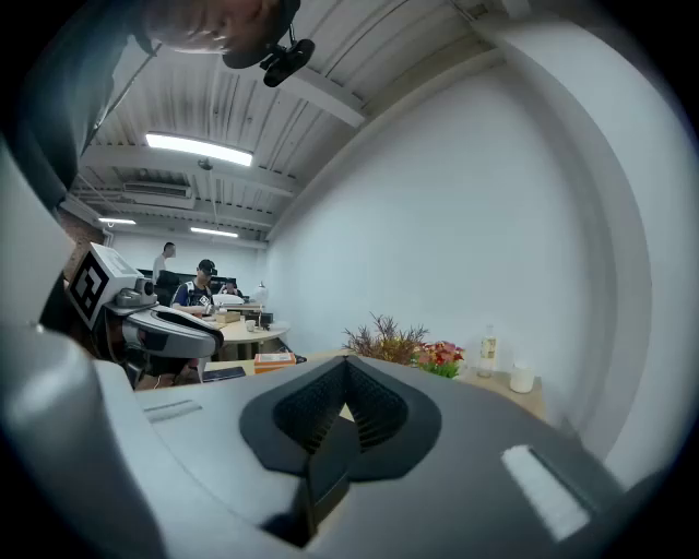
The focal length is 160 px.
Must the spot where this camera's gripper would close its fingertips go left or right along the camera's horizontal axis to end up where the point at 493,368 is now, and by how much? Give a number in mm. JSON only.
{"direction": "right", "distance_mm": 644}

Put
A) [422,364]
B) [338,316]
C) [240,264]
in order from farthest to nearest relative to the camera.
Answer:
[240,264], [338,316], [422,364]

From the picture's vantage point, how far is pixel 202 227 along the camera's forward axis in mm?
3722

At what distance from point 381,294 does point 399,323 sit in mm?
242

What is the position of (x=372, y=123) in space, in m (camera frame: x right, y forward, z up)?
(0.213, 1.190, 1.412)

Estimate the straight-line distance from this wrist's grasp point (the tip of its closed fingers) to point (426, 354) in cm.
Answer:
47.6

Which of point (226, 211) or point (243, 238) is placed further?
point (243, 238)

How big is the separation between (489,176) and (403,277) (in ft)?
2.508

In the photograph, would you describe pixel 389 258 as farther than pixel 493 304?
Yes

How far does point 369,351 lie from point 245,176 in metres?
3.030

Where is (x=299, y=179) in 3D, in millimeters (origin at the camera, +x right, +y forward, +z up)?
(-897, 2630, 1732)

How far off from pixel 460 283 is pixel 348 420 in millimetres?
777

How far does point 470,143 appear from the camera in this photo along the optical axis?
66.7 cm

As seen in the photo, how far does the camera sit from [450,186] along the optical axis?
30.88 inches

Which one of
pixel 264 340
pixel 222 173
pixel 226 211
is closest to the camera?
pixel 264 340

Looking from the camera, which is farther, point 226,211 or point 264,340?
point 226,211

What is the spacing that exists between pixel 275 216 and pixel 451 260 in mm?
4326

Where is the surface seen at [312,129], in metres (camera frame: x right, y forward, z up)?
(-0.462, 1.620, 1.835)

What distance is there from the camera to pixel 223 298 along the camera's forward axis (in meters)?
2.679

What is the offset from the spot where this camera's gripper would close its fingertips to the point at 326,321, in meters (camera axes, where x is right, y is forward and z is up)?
(-0.251, 1.623, -0.438)

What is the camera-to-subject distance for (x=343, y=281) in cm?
152.3

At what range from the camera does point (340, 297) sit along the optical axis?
154.9 cm

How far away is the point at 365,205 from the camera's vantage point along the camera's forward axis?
134.1 centimetres

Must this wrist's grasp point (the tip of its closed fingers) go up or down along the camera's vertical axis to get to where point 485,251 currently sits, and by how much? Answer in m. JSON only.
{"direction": "up", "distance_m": 0.171}

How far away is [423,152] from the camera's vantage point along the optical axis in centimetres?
90.5

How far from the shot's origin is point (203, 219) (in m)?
3.696

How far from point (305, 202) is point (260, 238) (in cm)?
314.9
